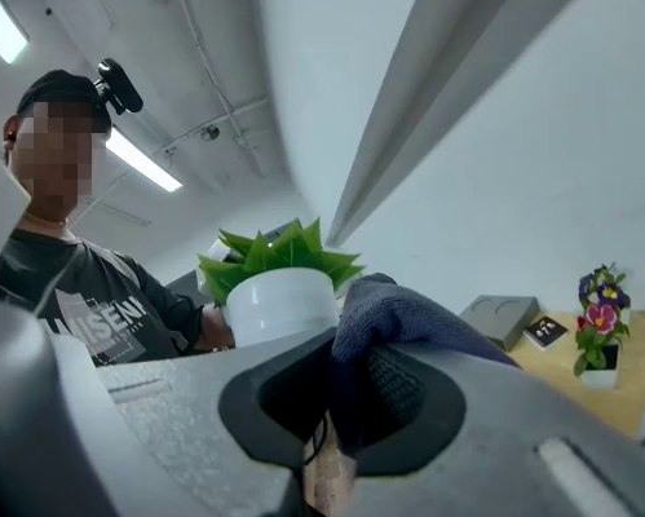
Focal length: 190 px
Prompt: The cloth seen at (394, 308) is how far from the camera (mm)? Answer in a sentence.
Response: The range from the camera to the cloth seen at (394, 308) is 89 mm.

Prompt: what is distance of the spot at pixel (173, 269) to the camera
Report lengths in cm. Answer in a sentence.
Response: Along the camera's viewing axis, the spot at pixel (173, 269) is 314.3 cm out.

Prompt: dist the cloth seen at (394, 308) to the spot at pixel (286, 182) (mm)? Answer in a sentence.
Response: The segment joining the cloth seen at (394, 308) and the spot at pixel (286, 182) has a length of 3557 mm.

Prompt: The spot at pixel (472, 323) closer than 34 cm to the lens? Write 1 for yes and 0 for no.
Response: 0

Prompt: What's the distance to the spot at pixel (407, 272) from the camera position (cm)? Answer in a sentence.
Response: The spot at pixel (407, 272) has a depth from the camera of 116.2 cm.

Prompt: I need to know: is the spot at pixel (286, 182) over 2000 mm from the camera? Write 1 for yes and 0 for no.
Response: 1

